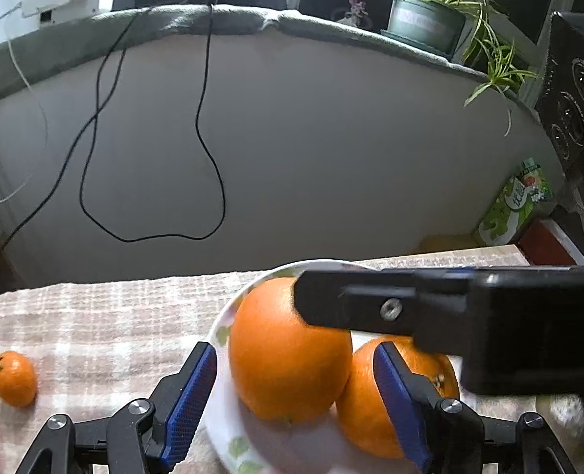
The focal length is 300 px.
Estimate, in the real 3D scene, the distance from pixel (72, 105) to the checked beige cloth at (105, 326). Use mm.
322 millimetres
For pixel (391, 292) and the checked beige cloth at (105, 326), which is farther from the camera?
the checked beige cloth at (105, 326)
Pixel (72, 105) and pixel (408, 308): which of them is farther from the lens?
pixel (72, 105)
